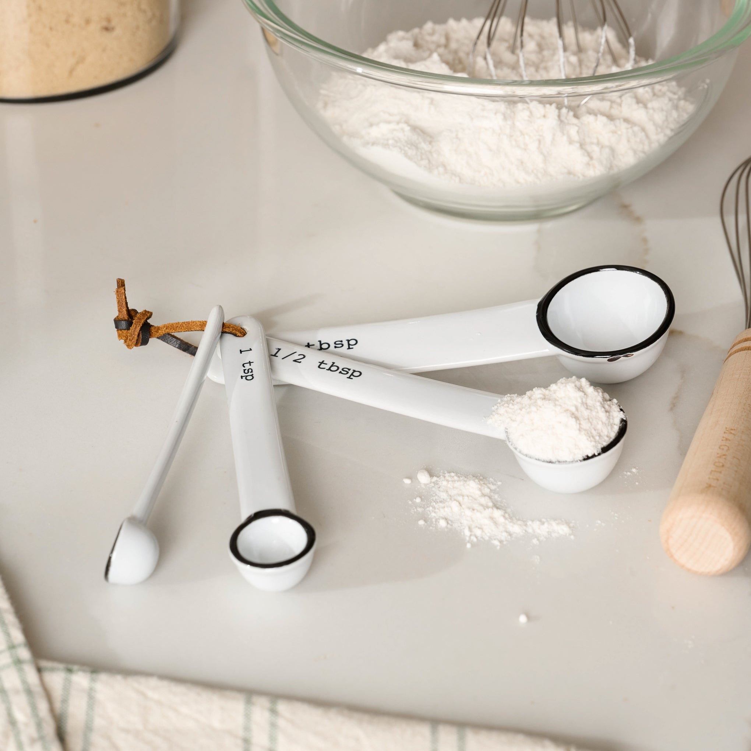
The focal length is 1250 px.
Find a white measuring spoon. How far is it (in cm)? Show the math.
Pixel: (543, 326)
Edge pixels: (212, 363), (674, 311)
Size in the image = √((674 - 212)² + (363 - 311)²) = 465 px
True size ≈ 15.2 cm
Depth = focal length × true size / size in the image = 1250 × 15.2 / 465 = 40.9 cm
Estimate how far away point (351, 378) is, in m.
0.394
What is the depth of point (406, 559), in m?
0.363
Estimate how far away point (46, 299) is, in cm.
44.8
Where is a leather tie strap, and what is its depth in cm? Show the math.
Pixel: (146, 330)
Edge pixels: (115, 318), (244, 335)
Size in the image = √((244 - 115)² + (335 - 318)²) = 130 px
True size ≈ 4.2 cm
Depth = focal length × true size / size in the image = 1250 × 4.2 / 130 = 40.4 cm
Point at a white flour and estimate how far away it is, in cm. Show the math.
Pixel: (507, 122)
Edge pixels: (321, 103), (687, 116)
Size in the image = √((687 - 321)² + (116 - 103)²) = 366 px
True size ≈ 13.0 cm
Depth = focal length × true size / size in the image = 1250 × 13.0 / 366 = 44.4 cm
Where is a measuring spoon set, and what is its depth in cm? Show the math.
Pixel: (384, 378)
Edge pixels: (123, 522), (668, 296)
Size in the image = √((668 - 123)² + (522 - 296)²) = 590 px
True size ≈ 18.8 cm
Depth = focal length × true size / size in the image = 1250 × 18.8 / 590 = 39.8 cm
